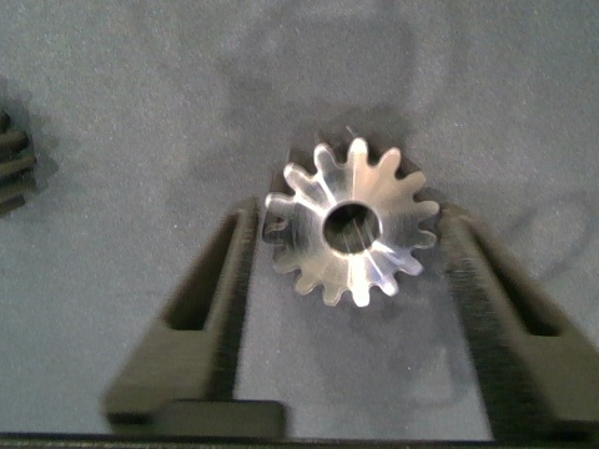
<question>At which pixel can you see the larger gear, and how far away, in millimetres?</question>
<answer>(351, 227), 132 mm</answer>
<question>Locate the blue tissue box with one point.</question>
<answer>Blue tissue box not found.</answer>
